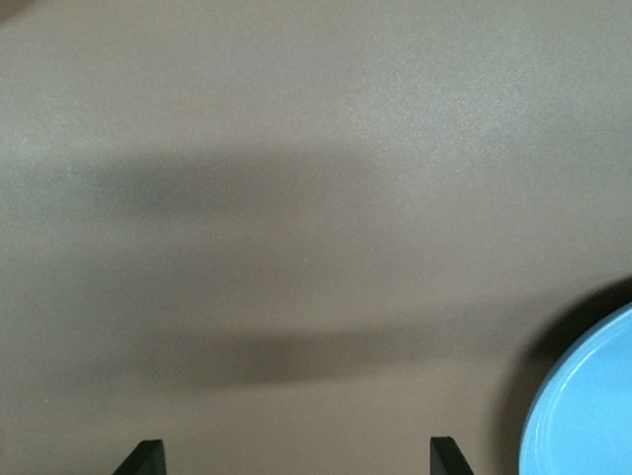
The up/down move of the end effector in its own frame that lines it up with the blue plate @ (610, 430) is 1.5in down.
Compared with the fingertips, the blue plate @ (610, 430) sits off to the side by 6.9in right.
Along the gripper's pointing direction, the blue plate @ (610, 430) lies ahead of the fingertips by 3.5in.
